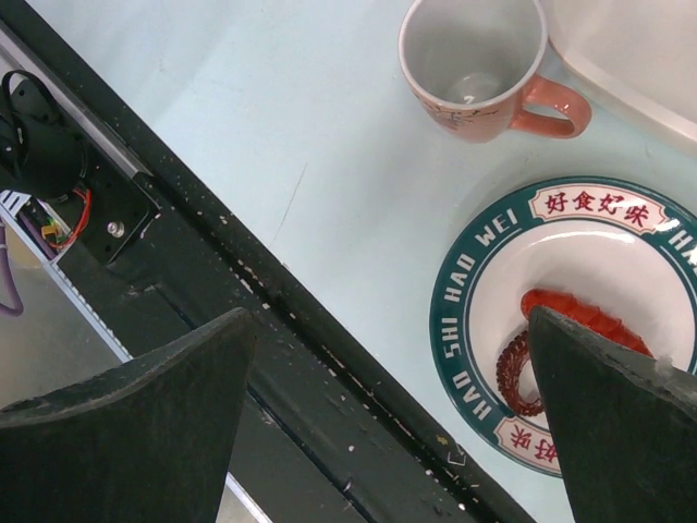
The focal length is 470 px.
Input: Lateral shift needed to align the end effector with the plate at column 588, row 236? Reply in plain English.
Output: The lateral move that lines the hand up with the plate at column 588, row 236 is 13.8 cm to the right.
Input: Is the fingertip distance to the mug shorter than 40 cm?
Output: yes
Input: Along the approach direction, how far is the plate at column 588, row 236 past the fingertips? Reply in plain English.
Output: Depth-wise, along the approach, the plate at column 588, row 236 lies in front of the fingers by 14.1 cm.
